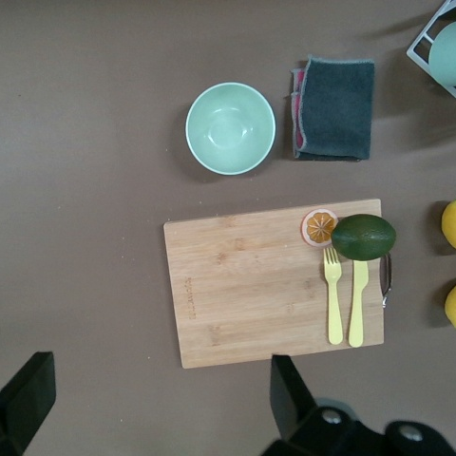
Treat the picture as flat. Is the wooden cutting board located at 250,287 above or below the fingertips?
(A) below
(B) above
B
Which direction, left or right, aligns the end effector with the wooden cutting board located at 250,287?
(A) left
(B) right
B
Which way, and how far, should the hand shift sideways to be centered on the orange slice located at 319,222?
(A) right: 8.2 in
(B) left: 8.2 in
A
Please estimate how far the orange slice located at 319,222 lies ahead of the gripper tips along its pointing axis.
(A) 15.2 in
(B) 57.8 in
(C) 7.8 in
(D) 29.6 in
A
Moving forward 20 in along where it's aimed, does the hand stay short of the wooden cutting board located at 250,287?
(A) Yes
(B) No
B
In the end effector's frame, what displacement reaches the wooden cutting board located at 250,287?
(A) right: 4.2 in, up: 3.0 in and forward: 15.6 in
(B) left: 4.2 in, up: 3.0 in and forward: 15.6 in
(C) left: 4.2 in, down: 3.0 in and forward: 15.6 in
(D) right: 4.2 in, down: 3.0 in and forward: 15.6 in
D
